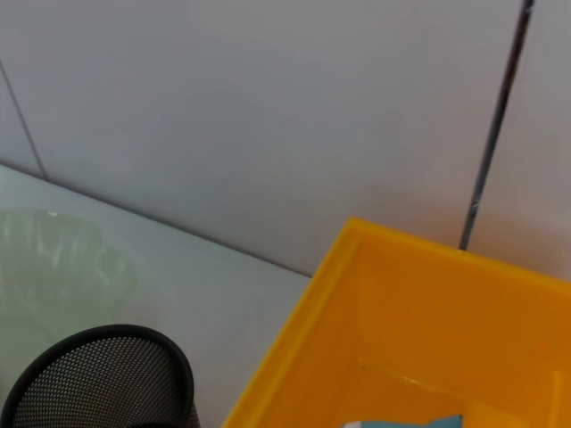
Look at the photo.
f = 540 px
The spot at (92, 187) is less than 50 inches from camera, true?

yes

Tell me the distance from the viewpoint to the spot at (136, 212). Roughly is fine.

20 inches

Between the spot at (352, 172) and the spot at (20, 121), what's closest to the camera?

the spot at (352, 172)

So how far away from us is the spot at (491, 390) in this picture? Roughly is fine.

14 inches

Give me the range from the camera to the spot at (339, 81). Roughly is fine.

13 inches

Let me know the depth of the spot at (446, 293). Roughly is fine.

13 inches

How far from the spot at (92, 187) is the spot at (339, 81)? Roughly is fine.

12 inches

